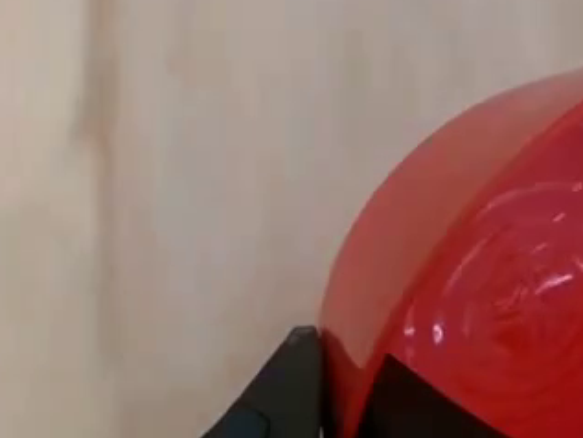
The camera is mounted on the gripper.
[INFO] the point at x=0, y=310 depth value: 18.1 centimeters
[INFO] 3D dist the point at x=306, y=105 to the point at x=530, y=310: 9.7 centimeters
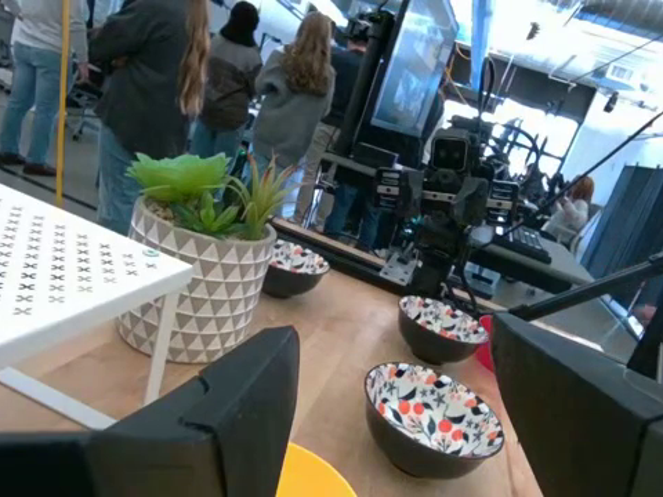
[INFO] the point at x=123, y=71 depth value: 138.9 centimeters
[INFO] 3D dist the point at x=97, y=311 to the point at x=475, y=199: 45.6 centimeters
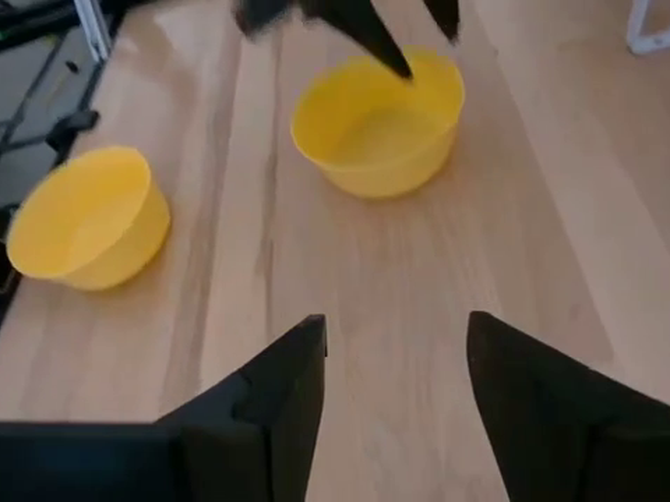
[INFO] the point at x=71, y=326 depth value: 34.2 centimeters
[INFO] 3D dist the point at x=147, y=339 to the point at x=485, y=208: 24.3 centimeters
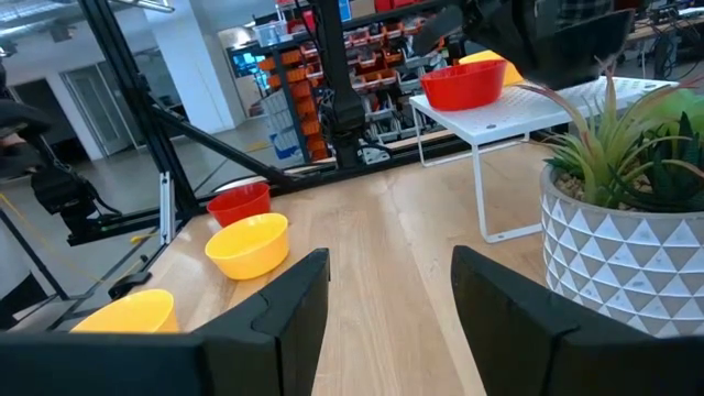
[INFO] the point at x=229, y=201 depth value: 68.8 centimeters
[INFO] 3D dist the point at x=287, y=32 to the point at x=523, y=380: 276.7 centimeters
